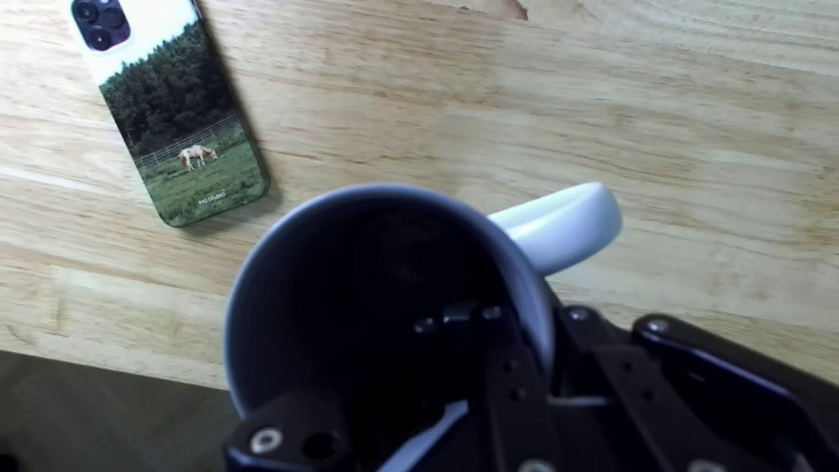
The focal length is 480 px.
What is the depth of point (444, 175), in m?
0.303
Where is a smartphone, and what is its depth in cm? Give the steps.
Pixel: (177, 118)
Edge pixels: (113, 119), (227, 72)
Size in pixels = sqrt((227 - 113)^2 + (119 - 72)^2) = 123 px
Physical size: about 7.6 cm
Depth = focal length * physical size / size in pixels = 480 * 7.6 / 123 = 29.7 cm
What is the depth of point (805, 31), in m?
0.278
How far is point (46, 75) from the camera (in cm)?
29.9
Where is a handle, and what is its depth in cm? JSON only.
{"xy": [567, 230], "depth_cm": 14.7}
